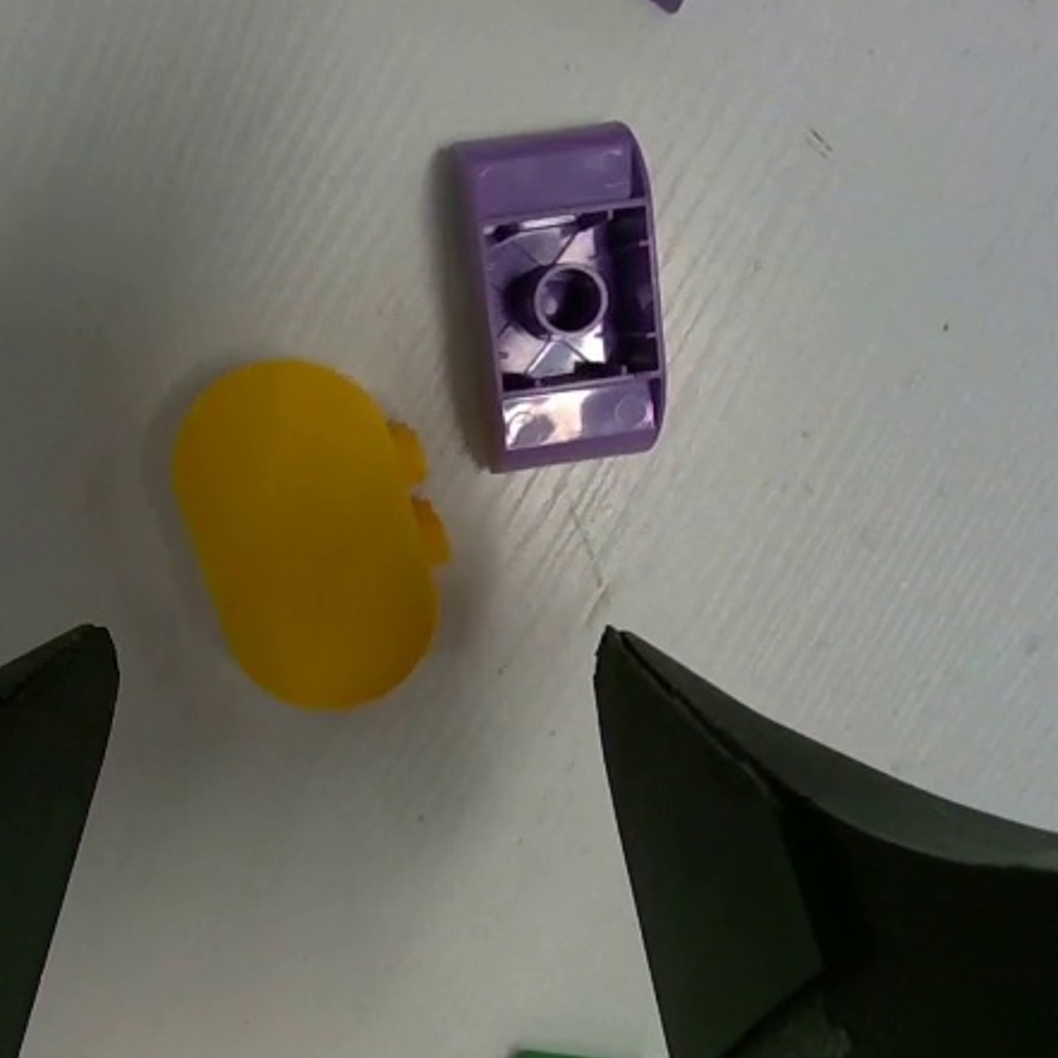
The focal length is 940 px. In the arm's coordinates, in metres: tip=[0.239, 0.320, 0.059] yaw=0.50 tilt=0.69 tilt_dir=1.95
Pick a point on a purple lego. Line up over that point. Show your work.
Purple lego: pixel (561, 207)
Where the gripper would land: (348, 621)
Error right in the picture ≈ 0.038 m
Error up in the picture ≈ 0.072 m
Picture right, in the arm's axes = (cos(yaw), sin(yaw)) = (cos(0.50), sin(0.50)) = (0.878, 0.479)
Picture up, in the arm's axes = (-sin(yaw), cos(yaw)) = (-0.479, 0.878)
Move = error right · picture right + error up · picture up = 0.038 · (0.878, 0.479) + 0.072 · (-0.479, 0.878) = (-0.001, 0.081) m
New position = tip + move = (0.239, 0.320) + (-0.001, 0.081) = (0.238, 0.401) m
Distance to move = √((-0.001)² + 0.081²) = 0.081 m
Lined up already (within 0.02 m)? 0.081 ≥ 0.02, so no
